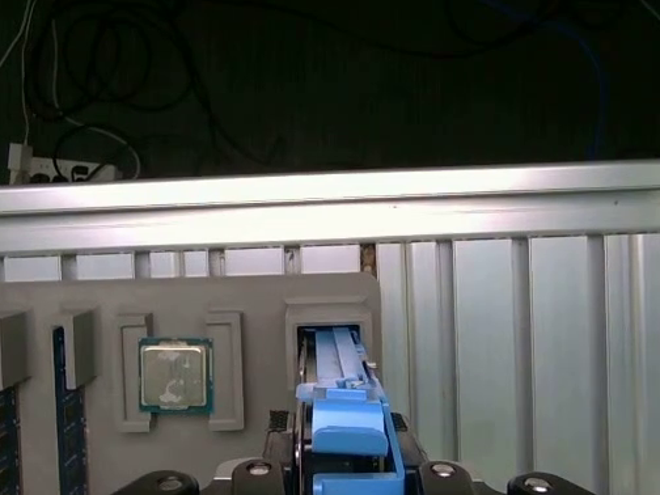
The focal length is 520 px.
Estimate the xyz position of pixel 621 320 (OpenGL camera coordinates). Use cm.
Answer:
(15.4, -3.9, -28.1)

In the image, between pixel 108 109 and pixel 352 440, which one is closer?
pixel 352 440

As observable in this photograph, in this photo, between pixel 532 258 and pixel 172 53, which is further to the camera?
pixel 172 53

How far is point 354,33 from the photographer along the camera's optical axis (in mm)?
1092

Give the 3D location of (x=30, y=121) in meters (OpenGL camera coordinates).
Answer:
(-0.651, 0.275, -1.084)

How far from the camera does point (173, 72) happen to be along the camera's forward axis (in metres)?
1.085

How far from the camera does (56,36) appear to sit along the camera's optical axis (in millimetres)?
1080

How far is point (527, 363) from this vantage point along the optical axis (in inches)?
11.03

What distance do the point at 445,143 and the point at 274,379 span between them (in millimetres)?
934

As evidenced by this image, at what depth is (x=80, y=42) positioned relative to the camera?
3.547 ft

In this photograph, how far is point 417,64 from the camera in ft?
3.613

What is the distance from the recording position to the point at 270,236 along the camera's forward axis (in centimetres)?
27.3

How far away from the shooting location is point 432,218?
27.6cm

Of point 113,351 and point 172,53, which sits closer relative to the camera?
point 113,351

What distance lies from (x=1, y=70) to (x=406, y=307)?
46.55 inches

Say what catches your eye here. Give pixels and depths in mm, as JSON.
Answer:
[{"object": "grey parts tray", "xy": [242, 300], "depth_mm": 265}, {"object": "disk", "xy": [345, 423], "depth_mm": 126}]

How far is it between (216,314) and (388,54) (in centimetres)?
96.7

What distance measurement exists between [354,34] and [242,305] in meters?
0.963
